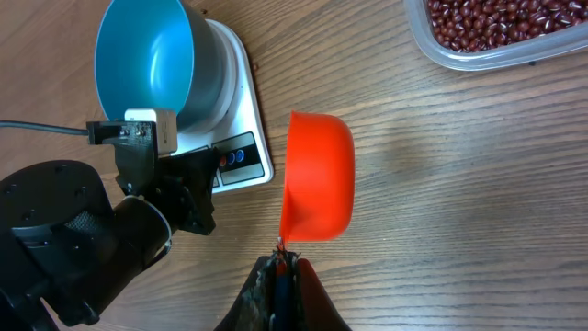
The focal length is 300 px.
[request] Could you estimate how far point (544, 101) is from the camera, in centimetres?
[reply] 23.6cm
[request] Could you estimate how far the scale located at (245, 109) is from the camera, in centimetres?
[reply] 35.0cm
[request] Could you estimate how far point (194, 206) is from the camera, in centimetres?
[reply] 28.2cm
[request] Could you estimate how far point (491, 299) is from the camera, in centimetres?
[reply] 26.2cm
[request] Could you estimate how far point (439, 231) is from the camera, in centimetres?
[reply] 27.9cm
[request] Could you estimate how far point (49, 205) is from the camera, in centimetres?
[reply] 17.6cm
